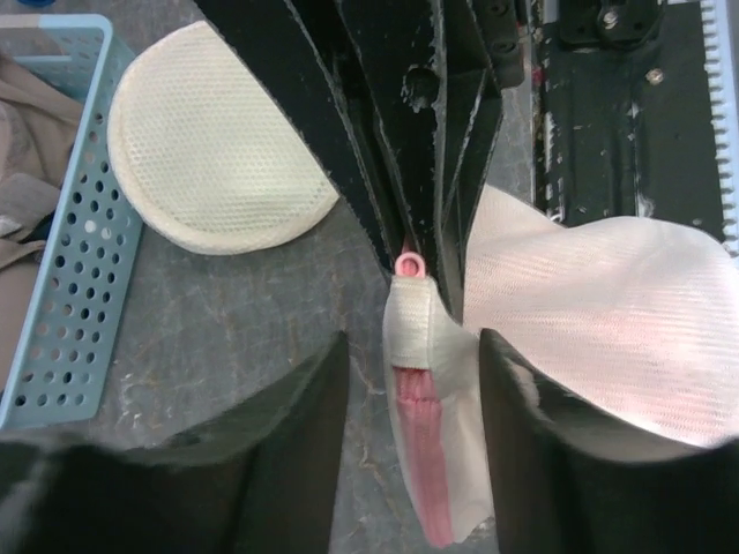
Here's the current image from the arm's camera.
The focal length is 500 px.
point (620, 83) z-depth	341 mm
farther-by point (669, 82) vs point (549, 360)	170 mm
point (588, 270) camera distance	175 mm
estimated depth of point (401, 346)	132 mm
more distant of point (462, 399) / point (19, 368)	point (19, 368)
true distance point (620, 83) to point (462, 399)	308 mm
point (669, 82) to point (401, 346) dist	324 mm
